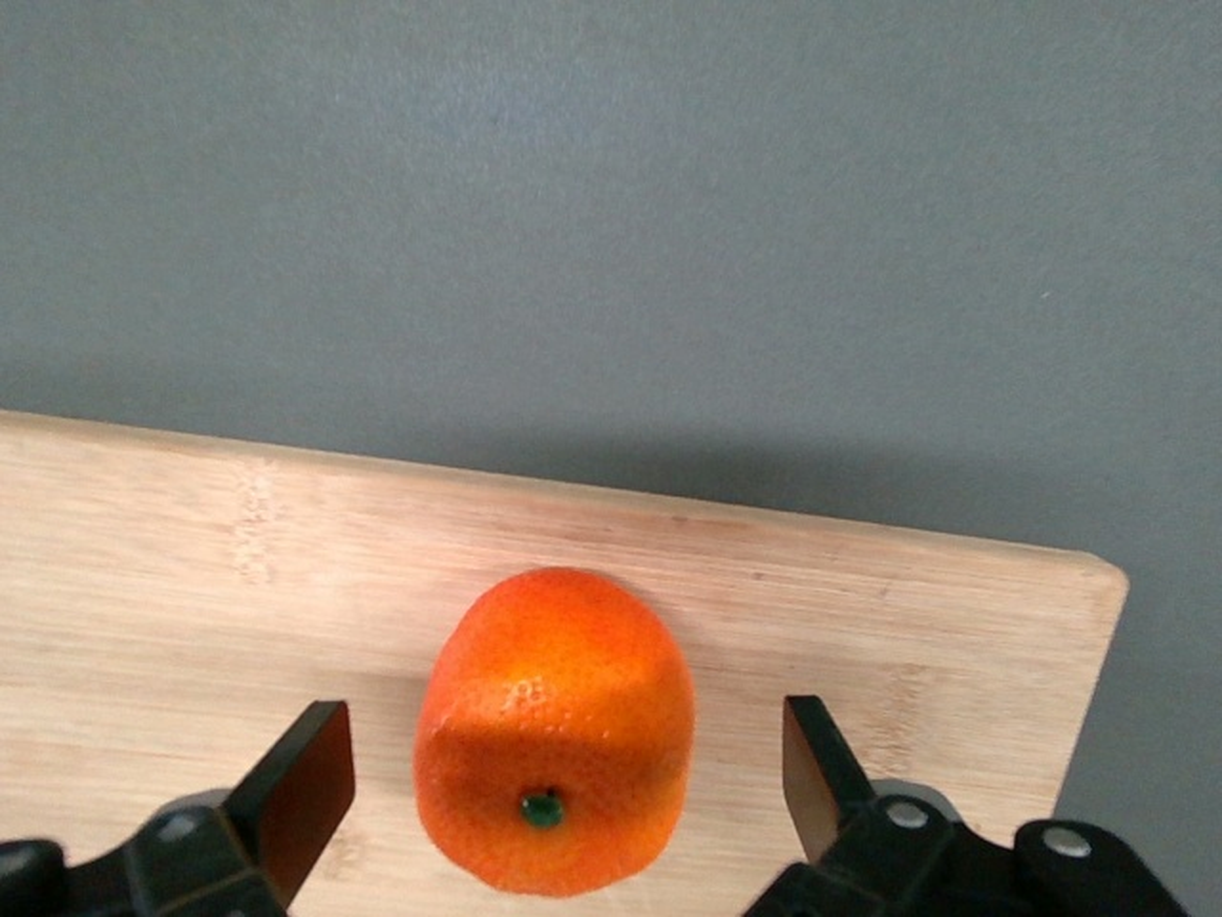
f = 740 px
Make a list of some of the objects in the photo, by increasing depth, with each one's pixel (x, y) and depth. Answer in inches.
- orange fruit: [554, 740]; 5.7 in
- wooden cutting board: [170, 604]; 7.9 in

